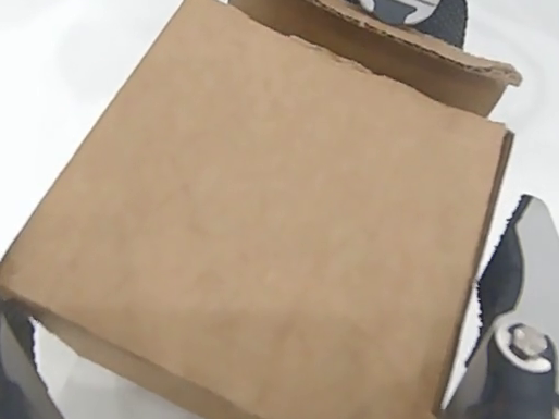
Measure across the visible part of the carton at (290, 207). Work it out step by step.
True size ≈ 8.5 cm
Opposite edges: (103, 112), (469, 299)
Size in pixels = √((469 - 103)² + (299 - 112)²) = 411 px
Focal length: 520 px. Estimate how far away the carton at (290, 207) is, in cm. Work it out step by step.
Depth = focal length × true size / size in pixels = 520 × 8.5 / 411 = 10.8 cm
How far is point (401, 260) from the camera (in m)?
0.10
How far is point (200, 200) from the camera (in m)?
0.10
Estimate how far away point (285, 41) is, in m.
0.12
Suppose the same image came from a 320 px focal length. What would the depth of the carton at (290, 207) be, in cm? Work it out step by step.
Depth = focal length × true size / size in pixels = 320 × 8.5 / 411 = 6.6 cm
